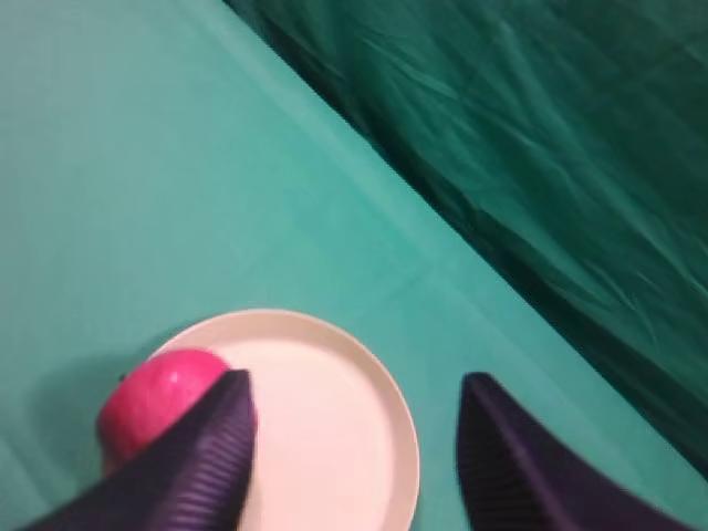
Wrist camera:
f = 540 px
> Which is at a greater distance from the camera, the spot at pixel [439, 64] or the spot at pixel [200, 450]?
The spot at pixel [439, 64], it's more distant.
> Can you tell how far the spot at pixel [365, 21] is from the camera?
428 millimetres.
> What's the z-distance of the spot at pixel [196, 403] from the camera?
Roughly 100 millimetres.
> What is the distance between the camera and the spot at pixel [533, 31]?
That's 348 millimetres.
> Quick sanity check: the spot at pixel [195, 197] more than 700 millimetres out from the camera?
no
